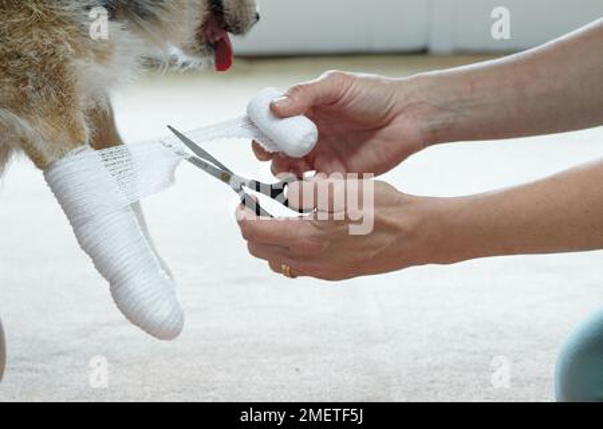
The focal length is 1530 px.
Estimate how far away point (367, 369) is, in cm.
169.3
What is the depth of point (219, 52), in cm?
161.6
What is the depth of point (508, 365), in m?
1.69
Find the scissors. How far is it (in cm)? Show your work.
Pixel: (237, 180)
Endpoints: (168, 128), (308, 212)
Size in pixels = √((308 − 168)² + (212 − 128)²) = 163 px
True size ≈ 13.8 cm
Depth = focal length × true size ÷ size in pixels = 1530 × 13.8 ÷ 163 = 129.5 cm
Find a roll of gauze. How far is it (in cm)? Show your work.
Pixel: (282, 128)
Endpoints: (251, 101), (311, 150)
Size in pixels = √((311 − 251)² + (150 − 101)²) = 77 px
True size ≈ 6.6 cm
Depth = focal length × true size ÷ size in pixels = 1530 × 6.6 ÷ 77 = 131.1 cm
